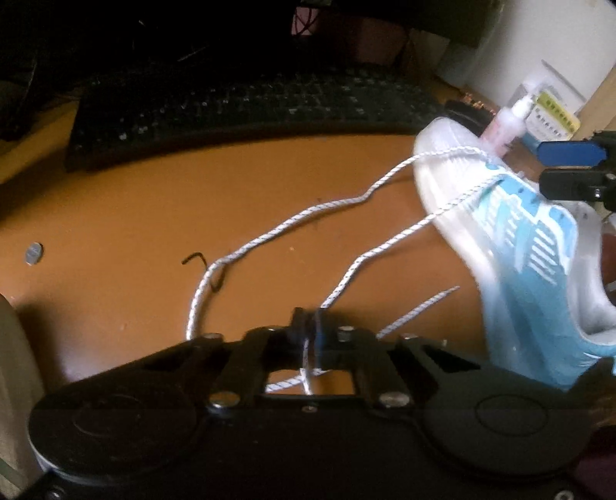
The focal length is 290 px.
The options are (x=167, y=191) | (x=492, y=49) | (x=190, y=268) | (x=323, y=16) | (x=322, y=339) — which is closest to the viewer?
(x=322, y=339)

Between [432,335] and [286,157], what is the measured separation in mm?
180

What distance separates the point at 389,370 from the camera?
2.85 inches

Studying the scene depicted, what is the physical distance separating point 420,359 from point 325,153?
20.8 centimetres

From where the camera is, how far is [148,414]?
49 mm

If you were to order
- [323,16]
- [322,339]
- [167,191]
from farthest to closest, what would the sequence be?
[323,16]
[167,191]
[322,339]

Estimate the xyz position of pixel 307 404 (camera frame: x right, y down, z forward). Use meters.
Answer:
(-0.001, 0.037, 0.061)

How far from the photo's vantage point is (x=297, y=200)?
0.700 feet

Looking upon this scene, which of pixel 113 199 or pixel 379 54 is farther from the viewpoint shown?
pixel 379 54

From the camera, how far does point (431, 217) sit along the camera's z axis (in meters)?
0.210

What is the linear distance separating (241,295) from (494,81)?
2.100 ft

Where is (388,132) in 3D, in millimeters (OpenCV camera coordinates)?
(85, -126, 284)

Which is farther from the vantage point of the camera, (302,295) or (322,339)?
(302,295)

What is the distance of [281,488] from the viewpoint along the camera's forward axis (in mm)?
36

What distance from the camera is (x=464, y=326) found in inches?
7.42

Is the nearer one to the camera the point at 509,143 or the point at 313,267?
the point at 313,267

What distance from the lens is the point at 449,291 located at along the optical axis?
200mm

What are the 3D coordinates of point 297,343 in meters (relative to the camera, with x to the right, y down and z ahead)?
(-0.005, 0.035, 0.103)

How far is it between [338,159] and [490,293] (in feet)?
0.557

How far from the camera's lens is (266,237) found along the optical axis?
19.0 cm

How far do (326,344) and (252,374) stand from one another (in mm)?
39

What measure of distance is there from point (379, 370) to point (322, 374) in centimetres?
9.2

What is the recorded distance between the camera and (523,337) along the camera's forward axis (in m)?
0.150
